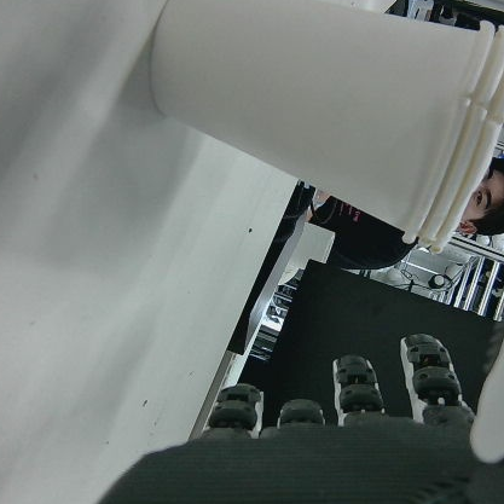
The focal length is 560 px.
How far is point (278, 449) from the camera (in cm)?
9.4
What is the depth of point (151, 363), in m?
0.31
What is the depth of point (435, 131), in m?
0.17
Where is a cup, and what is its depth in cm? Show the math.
Pixel: (313, 97)
Edges: (159, 19), (492, 149)
Size in the image = √((492 - 159)² + (149 - 19)²) = 357 px
Physical size ≈ 11.8 cm
Distance from the camera = focal length · physical size / size in the image = 560 · 11.8 / 357 = 18.5 cm
